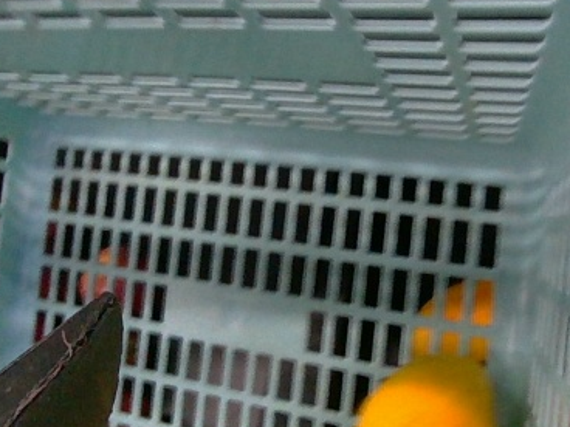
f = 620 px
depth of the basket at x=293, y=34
Approximately 194 mm.
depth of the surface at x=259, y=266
Approximately 345 mm.
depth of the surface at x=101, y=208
Approximately 384 mm.
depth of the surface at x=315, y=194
Approximately 334 mm.
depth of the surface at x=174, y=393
Approximately 367 mm.
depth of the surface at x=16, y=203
Approximately 391 mm.
